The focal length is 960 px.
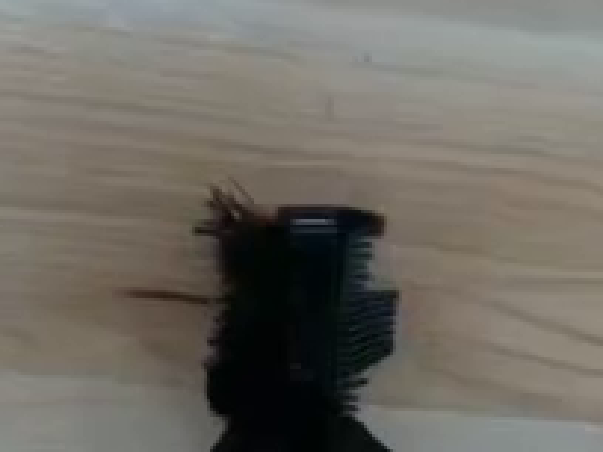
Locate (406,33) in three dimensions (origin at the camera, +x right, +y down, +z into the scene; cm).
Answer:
(1.1, -2.0, 10.3)

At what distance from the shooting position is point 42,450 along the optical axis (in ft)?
0.334

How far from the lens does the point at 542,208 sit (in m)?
0.107

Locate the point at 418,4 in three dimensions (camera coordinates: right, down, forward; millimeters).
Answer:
(12, -23, 103)

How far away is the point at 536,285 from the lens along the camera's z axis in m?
0.108

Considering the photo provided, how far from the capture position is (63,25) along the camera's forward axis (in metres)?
0.097

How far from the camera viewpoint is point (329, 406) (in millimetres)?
102

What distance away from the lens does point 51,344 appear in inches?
3.96

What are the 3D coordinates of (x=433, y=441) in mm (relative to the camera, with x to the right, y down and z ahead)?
(15, 24, 108)

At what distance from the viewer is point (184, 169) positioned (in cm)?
10.1

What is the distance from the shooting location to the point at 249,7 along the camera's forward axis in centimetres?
10.0

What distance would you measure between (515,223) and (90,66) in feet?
0.159

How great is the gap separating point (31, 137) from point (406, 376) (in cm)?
4.8

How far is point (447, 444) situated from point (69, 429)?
0.139 feet

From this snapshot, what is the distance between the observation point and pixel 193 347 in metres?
0.103

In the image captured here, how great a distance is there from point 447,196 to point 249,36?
0.089 ft
